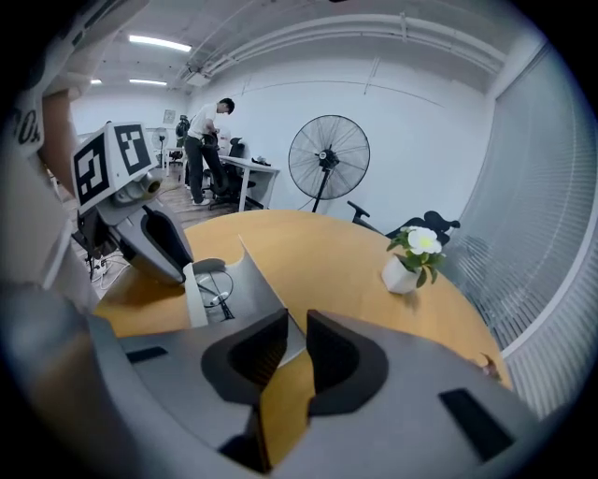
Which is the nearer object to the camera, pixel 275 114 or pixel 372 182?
pixel 372 182

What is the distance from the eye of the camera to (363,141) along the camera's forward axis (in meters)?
0.956

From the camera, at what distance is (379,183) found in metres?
1.337

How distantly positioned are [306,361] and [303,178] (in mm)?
1408

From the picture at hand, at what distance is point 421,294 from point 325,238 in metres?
0.323

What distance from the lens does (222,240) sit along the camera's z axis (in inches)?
10.13

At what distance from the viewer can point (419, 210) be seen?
115.6cm

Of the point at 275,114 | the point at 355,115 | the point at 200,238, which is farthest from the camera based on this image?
the point at 275,114

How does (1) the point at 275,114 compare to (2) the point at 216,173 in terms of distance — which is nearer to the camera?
(2) the point at 216,173

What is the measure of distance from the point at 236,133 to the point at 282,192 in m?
1.737

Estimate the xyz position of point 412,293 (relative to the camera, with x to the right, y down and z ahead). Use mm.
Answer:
(291, 139, 293)

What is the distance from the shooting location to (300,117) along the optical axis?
5.242 feet

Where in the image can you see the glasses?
(217,293)

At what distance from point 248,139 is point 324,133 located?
1.846 meters

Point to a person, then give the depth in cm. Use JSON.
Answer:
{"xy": [206, 141], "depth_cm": 135.0}

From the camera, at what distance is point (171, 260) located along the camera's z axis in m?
0.134

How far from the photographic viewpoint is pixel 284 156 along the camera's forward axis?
1915 millimetres

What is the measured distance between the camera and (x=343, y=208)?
165.1 centimetres

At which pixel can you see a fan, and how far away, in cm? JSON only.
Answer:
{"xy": [327, 160], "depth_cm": 118.9}

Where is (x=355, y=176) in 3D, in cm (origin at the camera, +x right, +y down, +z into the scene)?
(48.0, -55.2, 111.3)
